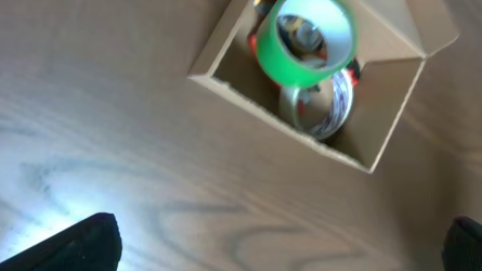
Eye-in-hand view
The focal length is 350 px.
how much further does the gripper need to advance to be level with the green roll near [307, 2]
Give it in metres. A rough figure will do. Reply in plain English.
Something like 0.28 m.
Tell me whether the green roll is left or right of the end effector. Reply in plain English.
Pretty sure it's right.
